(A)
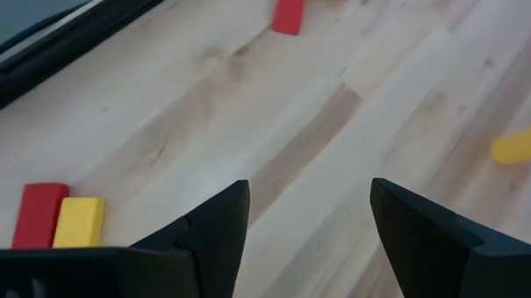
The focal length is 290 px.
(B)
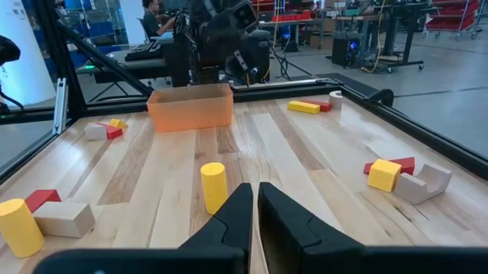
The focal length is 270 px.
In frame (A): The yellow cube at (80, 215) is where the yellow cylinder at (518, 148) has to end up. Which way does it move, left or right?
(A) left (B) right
A
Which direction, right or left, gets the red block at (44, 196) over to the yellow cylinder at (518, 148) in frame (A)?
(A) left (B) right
B
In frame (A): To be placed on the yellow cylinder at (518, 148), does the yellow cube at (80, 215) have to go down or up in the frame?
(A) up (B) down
A
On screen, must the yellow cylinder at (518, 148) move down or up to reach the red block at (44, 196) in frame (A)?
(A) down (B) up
A
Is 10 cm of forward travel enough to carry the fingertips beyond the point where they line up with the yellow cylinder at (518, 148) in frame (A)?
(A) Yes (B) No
B
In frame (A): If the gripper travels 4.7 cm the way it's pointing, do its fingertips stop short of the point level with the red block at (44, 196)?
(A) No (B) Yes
B
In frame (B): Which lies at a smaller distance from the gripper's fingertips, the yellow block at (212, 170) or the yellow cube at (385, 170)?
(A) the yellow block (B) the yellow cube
A
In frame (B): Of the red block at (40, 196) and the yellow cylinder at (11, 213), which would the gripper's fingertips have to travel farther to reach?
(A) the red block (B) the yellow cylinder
A
